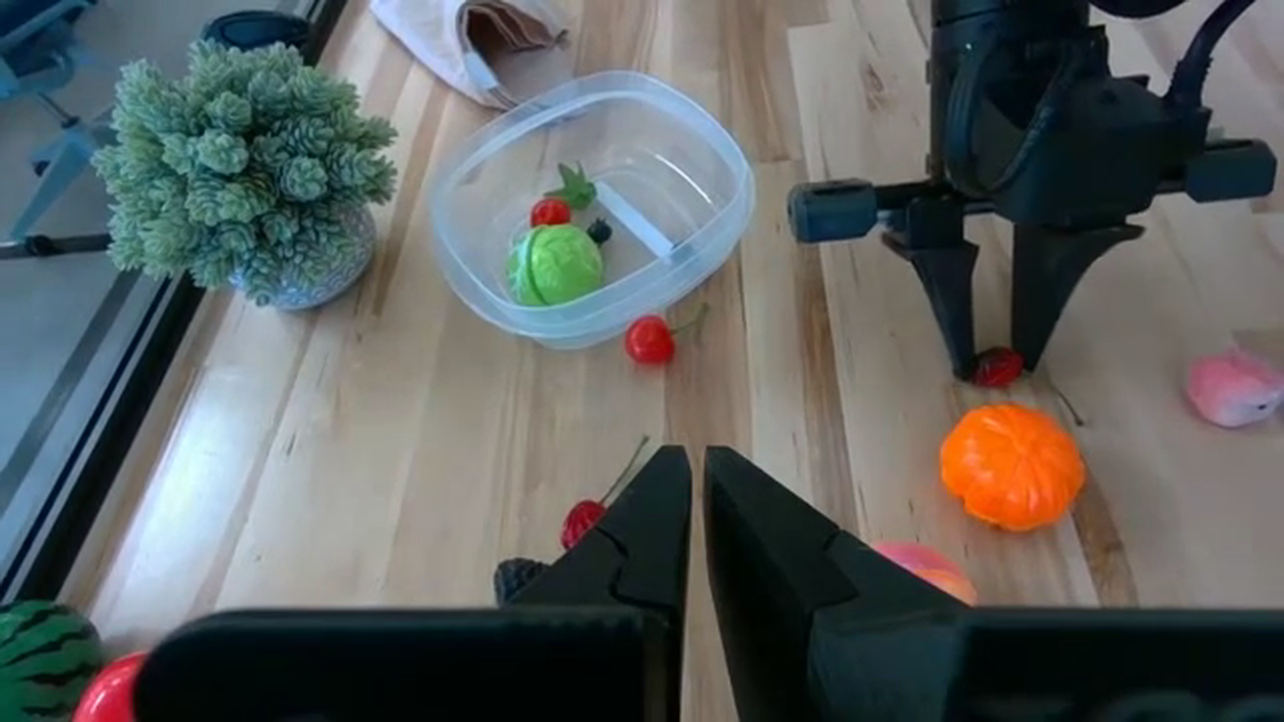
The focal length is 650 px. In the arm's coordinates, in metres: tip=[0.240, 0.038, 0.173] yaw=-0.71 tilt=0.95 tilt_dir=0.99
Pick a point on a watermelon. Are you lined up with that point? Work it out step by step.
Watermelon: pixel (37, 658)
Where the gripper would land if it went straight down: (757, 669)
Error right in the picture ≈ -0.326 m
Error up in the picture ≈ 0.010 m
Picture right, in the arm's axes = (cos(yaw), sin(yaw)) = (cos(-0.71), sin(-0.71)) = (0.758, -0.652)
Picture up, in the arm's axes = (-sin(yaw), cos(yaw)) = (0.652, 0.758)
Move = error right × picture right + error up × picture up = -0.326 × (0.758, -0.652) + 0.010 × (0.652, 0.758) = (-0.241, 0.220) m
Target = tip + move = (0.240, 0.038) + (-0.241, 0.220) = (-0.001, 0.258) m
Length of the move = √((-0.241)² + 0.220²) = 0.326 m
Lined up (within 0.02 m)? 0.326 ≥ 0.02, so no
